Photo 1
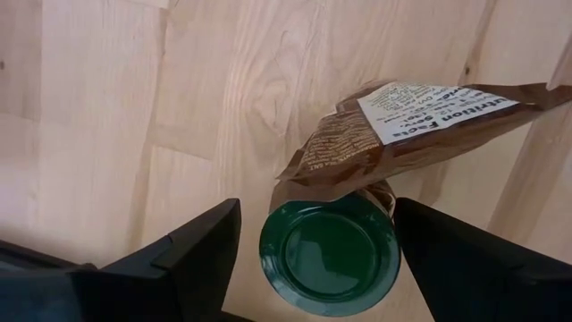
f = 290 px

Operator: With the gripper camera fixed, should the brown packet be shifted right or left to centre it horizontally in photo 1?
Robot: left
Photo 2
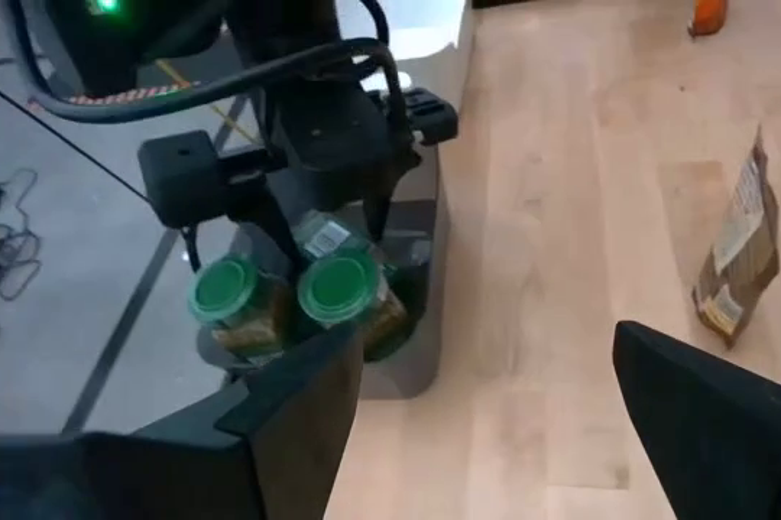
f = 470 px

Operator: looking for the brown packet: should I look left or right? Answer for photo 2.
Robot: right
